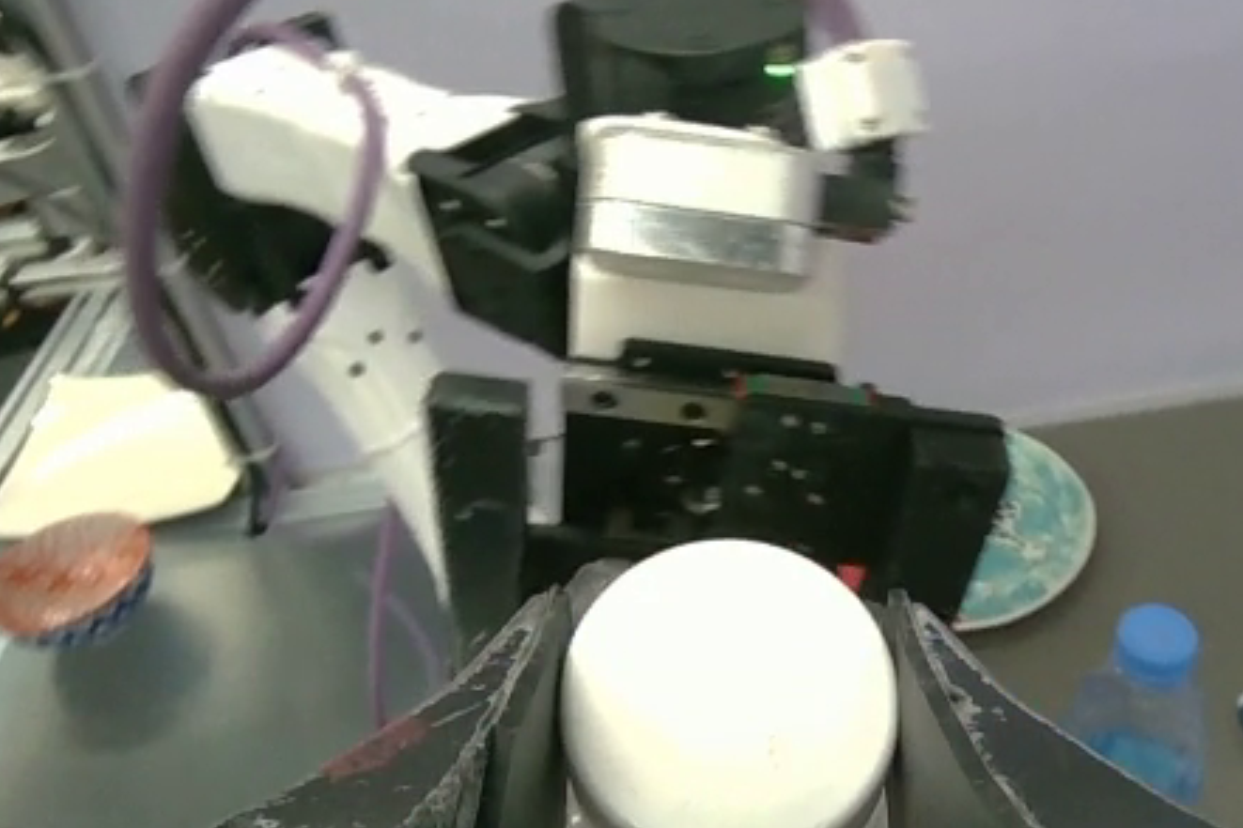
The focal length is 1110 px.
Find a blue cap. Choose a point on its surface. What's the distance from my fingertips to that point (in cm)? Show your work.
Where the fingertips would meet: pixel (741, 626), depth: about 14.9 cm
Blue cap: pixel (1154, 643), depth: about 45.4 cm
Forward = object depth - fingertip depth = 45.4 - 14.9 = 30.5 cm
Right of the fingertips: about 16.2 cm
Down from the fingertips: about 4.9 cm
Distance = sqrt(forward^2 + right^2 + down^2) = sqrt(30.5^2 + 16.2^2 + 4.9^2) = 34.9 cm
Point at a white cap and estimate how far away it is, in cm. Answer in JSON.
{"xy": [728, 677], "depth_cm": 12.5}
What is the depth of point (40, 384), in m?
1.069
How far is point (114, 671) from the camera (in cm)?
78.7
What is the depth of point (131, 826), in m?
0.689
